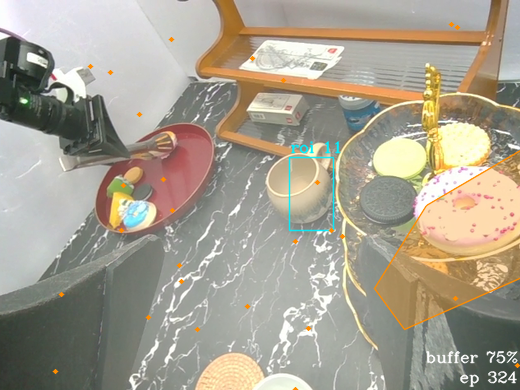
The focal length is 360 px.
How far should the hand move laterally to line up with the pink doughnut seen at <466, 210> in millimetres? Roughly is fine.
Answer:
right 133 mm
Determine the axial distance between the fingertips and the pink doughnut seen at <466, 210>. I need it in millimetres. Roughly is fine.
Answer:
about 60 mm
